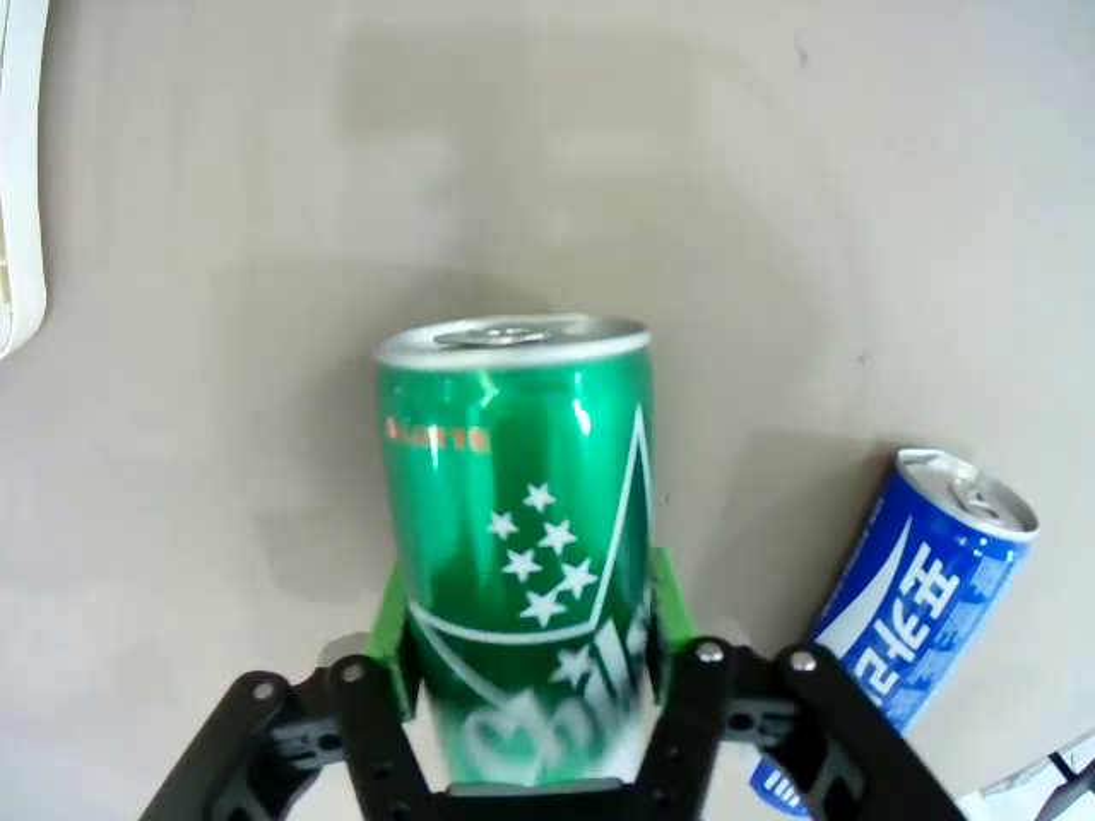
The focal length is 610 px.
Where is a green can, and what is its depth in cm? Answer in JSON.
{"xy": [514, 548], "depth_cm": 10.7}
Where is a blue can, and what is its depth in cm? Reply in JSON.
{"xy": [899, 625], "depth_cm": 14.5}
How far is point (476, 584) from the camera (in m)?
0.110
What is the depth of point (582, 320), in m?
0.131
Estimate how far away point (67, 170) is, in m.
0.107
